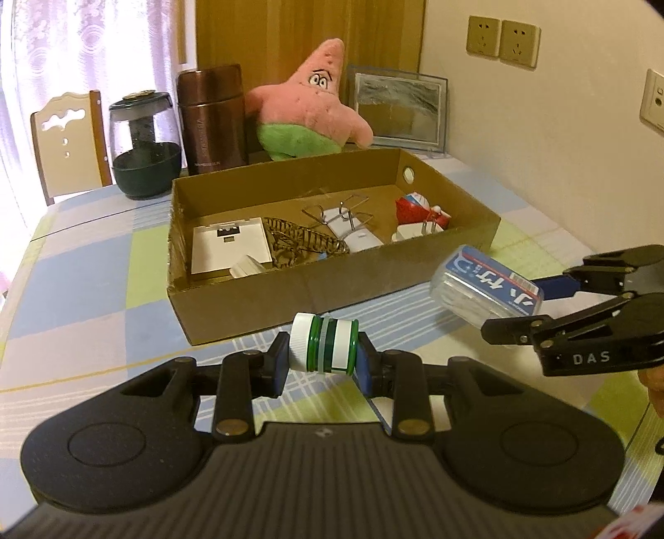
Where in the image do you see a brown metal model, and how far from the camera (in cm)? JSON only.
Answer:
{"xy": [299, 244], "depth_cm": 34.9}

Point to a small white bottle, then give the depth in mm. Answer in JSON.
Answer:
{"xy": [324, 345], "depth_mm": 128}

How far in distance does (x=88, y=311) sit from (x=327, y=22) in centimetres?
62.1

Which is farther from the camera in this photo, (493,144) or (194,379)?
(493,144)

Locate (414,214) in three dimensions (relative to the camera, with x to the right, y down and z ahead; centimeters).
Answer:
(10.8, -5.9, 36.0)

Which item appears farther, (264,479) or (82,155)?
(82,155)

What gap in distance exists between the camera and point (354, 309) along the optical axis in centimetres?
28.5

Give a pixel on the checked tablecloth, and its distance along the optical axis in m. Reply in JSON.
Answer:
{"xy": [103, 290], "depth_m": 0.280}

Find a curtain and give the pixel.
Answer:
(83,49)

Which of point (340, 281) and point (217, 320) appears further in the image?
point (340, 281)

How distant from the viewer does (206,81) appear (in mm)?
380

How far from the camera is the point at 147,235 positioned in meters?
0.362

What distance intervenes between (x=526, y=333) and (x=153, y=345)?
28.8 cm

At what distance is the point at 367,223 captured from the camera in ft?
1.306

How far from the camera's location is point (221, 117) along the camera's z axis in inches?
16.62

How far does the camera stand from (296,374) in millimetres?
233

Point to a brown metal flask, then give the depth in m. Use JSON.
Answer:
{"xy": [214, 121], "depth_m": 0.420}

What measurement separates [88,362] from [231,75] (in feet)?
1.408

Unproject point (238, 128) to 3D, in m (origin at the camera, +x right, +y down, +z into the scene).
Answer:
(-0.140, -0.219, 0.456)

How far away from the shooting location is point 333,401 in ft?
0.707

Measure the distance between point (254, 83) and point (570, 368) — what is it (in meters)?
0.601

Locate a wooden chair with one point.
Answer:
(67, 141)

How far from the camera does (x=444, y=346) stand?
0.253 m
